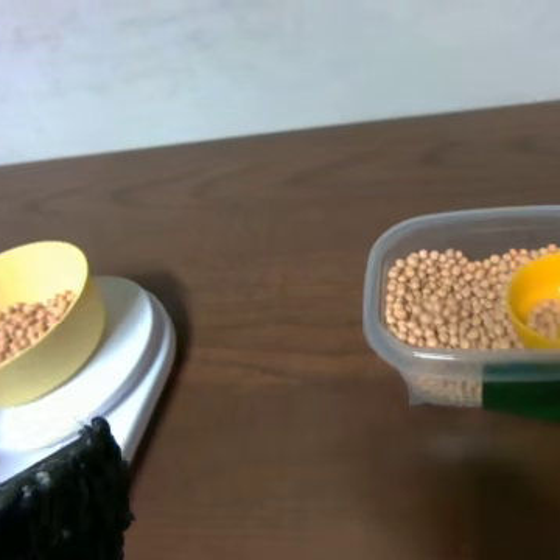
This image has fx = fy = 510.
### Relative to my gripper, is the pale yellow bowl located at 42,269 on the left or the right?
Left.

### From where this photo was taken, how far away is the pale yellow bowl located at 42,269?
Approximately 36 cm.

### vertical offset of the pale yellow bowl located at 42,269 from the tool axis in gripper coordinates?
7 cm down.

